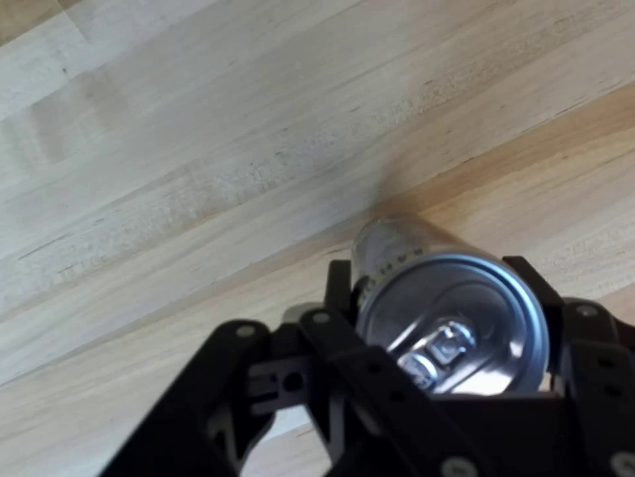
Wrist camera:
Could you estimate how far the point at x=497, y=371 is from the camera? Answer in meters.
0.145 m
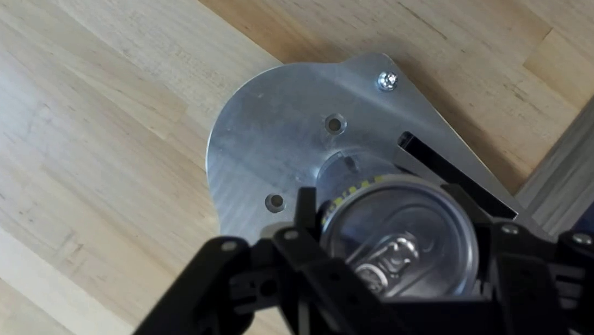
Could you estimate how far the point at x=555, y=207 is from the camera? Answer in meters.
1.131 m
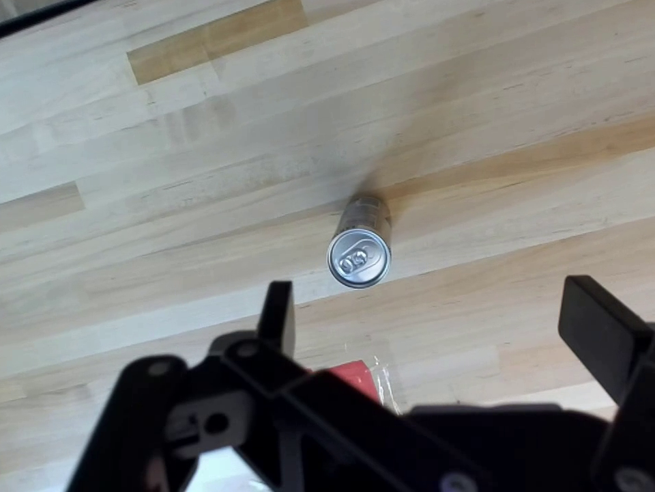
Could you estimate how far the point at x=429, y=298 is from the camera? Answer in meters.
0.546 m
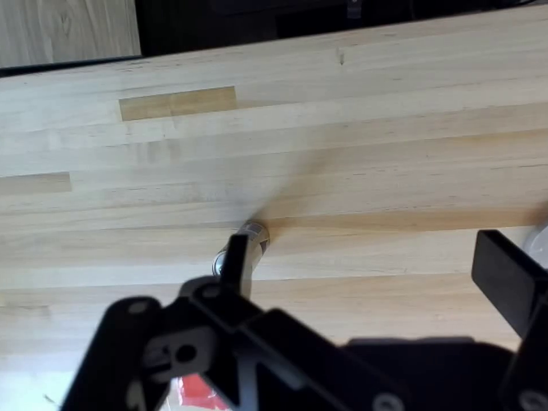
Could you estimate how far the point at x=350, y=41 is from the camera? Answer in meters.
0.575 m
